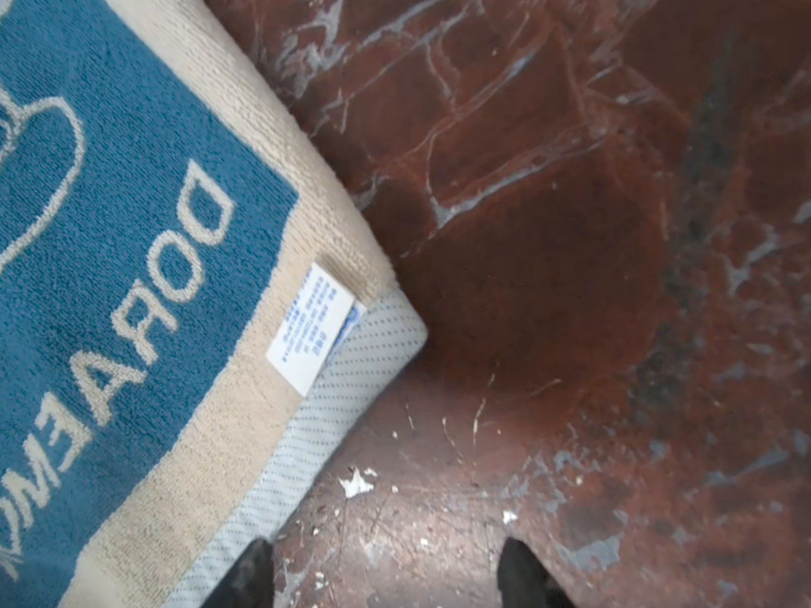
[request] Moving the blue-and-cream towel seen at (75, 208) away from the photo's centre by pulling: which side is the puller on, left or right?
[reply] Left
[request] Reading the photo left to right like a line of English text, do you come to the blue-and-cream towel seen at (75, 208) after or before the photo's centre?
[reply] Before
